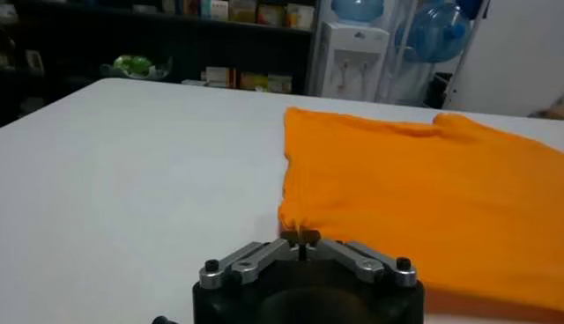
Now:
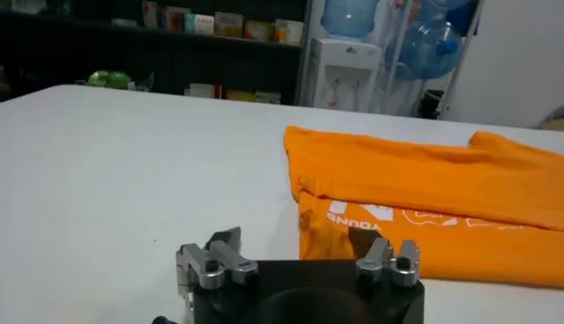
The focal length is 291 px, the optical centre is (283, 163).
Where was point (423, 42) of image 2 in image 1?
[431, 26]
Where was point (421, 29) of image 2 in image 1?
[430, 13]
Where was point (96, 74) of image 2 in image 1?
[120, 58]
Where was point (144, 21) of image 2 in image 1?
[162, 7]
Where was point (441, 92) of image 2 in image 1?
[449, 75]
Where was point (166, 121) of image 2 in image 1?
[193, 111]
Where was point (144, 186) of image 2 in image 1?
[184, 162]
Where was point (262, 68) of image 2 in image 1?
[274, 51]
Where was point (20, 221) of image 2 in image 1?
[109, 184]
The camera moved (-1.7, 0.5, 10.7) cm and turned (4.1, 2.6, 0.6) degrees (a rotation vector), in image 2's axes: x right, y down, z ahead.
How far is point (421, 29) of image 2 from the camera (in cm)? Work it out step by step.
Same point in image 1: (430, 13)
Lens distortion: small
Without the rotation = (430, 13) rotated by (-4.1, -2.6, -0.6) degrees = (408, 40)
Disparity in x = 408 - 421 = -13 px
Pixels from centre = 408 - 283 = 125 px
Depth = (focal length * move right - pixels from centre * move ahead) / disparity = (291 * (-1.7) - 125 * 10.7) / (-13) = (-494.7 - 1337.5) / (-13) = -1832.2 / (-13) = 140.9 cm
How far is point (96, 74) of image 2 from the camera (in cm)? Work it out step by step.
Same point in image 1: (120, 58)
Lens distortion: small
Without the rotation = (120, 58) rotated by (-4.1, -2.6, -0.6) degrees = (105, 80)
Disparity in x = 105 - 96 = 9 px, too small to triangulate
Depth ≈ 146.5 cm
